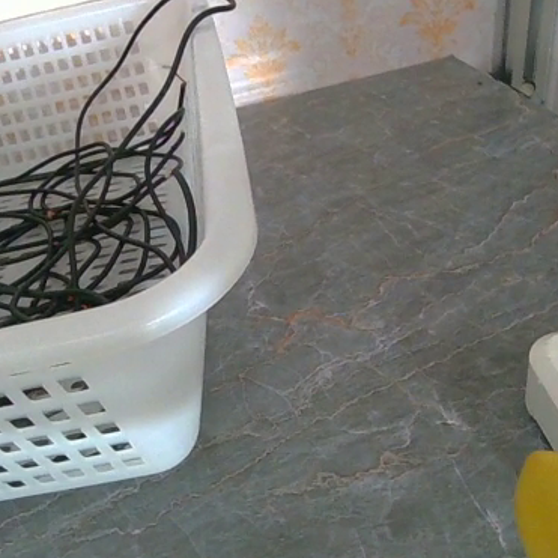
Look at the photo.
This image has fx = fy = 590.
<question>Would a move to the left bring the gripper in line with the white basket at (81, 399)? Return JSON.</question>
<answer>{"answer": true}</answer>
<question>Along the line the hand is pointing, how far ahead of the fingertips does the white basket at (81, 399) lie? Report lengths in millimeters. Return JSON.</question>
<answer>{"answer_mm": 54}</answer>
